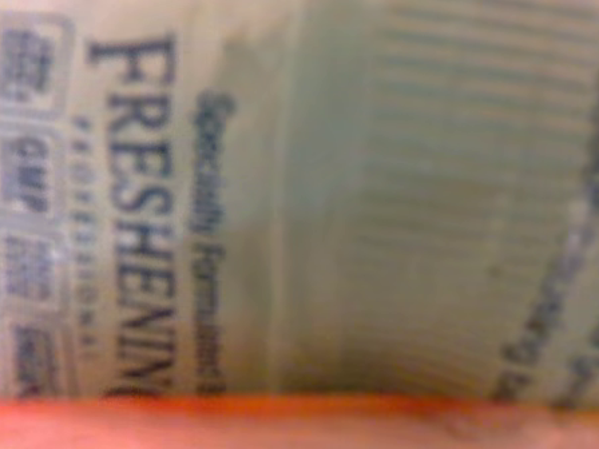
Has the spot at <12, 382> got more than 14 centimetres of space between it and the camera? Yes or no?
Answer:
no
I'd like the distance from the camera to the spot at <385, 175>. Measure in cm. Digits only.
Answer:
5.7
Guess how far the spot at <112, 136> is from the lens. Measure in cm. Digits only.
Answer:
6.0
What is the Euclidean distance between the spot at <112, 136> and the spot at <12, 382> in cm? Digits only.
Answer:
4.2
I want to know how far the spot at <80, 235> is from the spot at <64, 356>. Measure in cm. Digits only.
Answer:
1.9
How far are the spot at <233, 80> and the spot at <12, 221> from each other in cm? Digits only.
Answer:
3.7
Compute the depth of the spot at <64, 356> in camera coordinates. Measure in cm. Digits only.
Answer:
6.7
